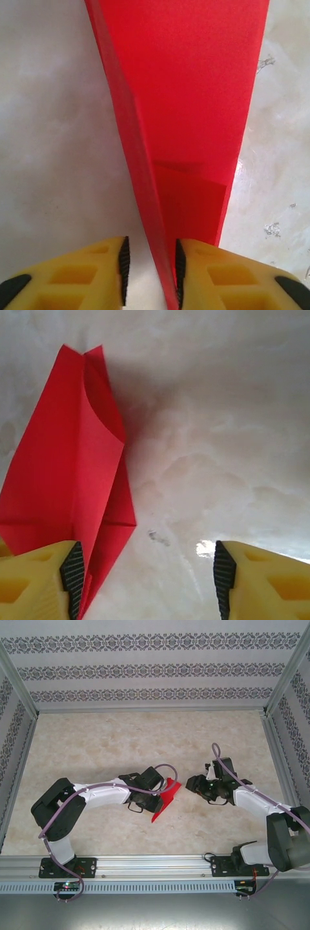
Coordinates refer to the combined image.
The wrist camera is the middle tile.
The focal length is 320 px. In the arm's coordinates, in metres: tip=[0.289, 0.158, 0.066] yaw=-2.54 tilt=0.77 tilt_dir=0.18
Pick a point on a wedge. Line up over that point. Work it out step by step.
Wedge: at (71, 473)
Where the gripper would land: (235, 503)
Error right in the picture ≈ -0.096 m
Error up in the picture ≈ -0.002 m
Picture right, in the arm's axes = (cos(yaw), sin(yaw)) = (cos(-2.54), sin(-2.54)) = (-0.824, -0.566)
Picture up, in the arm's axes = (-sin(yaw), cos(yaw)) = (0.566, -0.824)
Move = error right × picture right + error up × picture up = -0.096 × (-0.824, -0.566) + (-0.002) × (0.566, -0.824) = (0.078, 0.056) m
Goal = tip + move = (0.289, 0.158) + (0.078, 0.056) = (0.367, 0.214) m
Length of the move = √(0.078² + 0.056²) = 0.096 m
Already lined up (within 0.02 m)? 0.096 ≥ 0.02, so no
